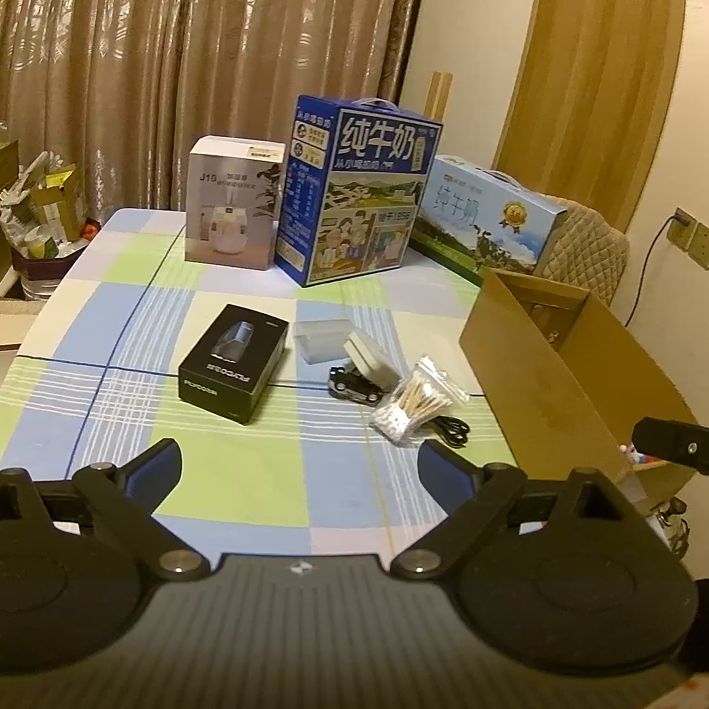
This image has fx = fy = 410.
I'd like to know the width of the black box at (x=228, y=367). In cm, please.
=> Just about 8.4 cm.
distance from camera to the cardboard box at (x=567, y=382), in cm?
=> Approximately 32.8 cm.
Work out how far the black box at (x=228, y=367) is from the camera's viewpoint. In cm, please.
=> I'd say 39.2 cm.
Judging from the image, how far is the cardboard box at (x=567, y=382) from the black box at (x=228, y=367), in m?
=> Somewhere around 0.332 m.
